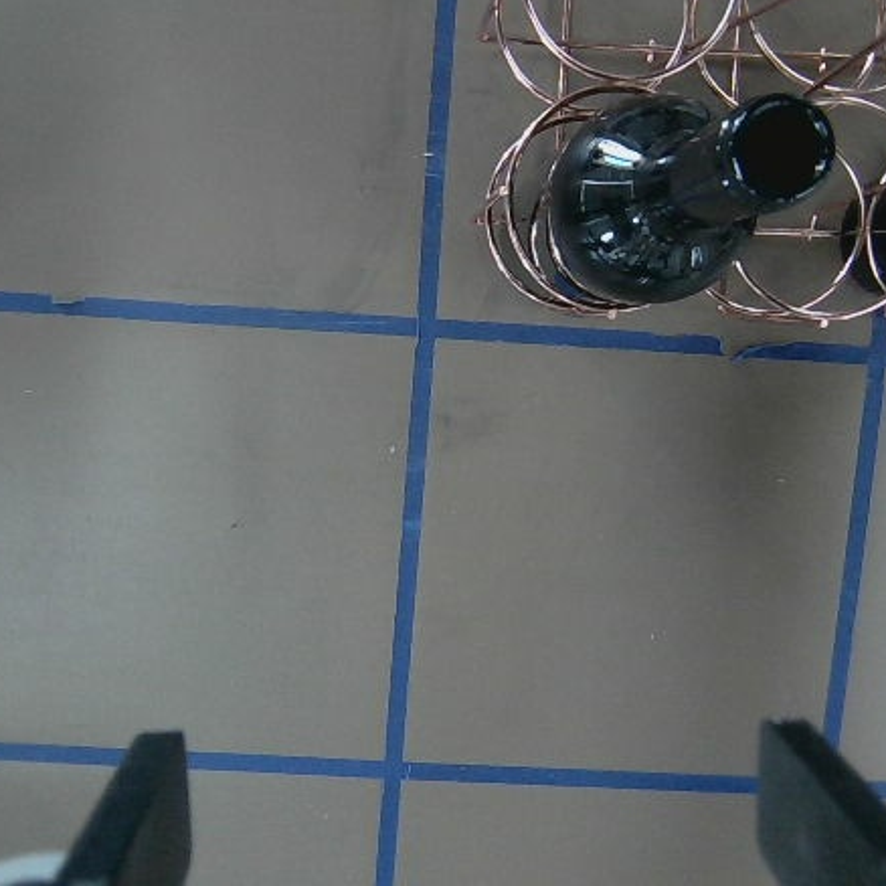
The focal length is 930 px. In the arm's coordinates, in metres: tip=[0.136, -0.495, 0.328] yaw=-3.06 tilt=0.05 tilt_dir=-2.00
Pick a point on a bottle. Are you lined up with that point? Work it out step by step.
Bottle: pixel (660, 189)
Spot straight below the gripper: (407, 480)
Offset right in the image ≈ 0.072 m
Offset up in the image ≈ 0.115 m
Image right, in the arm's axes = (cos(yaw), sin(yaw)) = (cos(-3.06), sin(-3.06)) = (-0.997, -0.082)
Image up, in the arm's axes = (-sin(yaw), cos(yaw)) = (0.082, -0.997)
Move = offset right · image right + offset up · image up = 0.072 · (-0.997, -0.082) + 0.115 · (0.082, -0.997) = (-0.062, -0.121) m
New position = tip + move = (0.136, -0.495) + (-0.062, -0.121) = (0.074, -0.616) m
Length of the move = √((-0.062)² + (-0.121)²) = 0.136 m
Lined up (within 0.02 m)? 0.136 ≥ 0.02, so no
